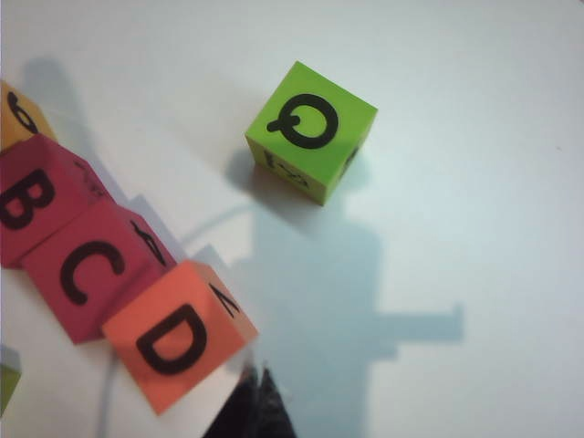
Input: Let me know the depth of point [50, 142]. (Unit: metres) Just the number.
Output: 0.221
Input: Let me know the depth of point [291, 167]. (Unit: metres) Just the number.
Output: 0.218
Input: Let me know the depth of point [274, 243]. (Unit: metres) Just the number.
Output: 0.255
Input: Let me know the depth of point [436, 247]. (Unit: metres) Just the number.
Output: 0.253
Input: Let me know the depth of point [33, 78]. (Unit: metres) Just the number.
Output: 0.279
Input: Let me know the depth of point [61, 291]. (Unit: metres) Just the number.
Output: 0.202
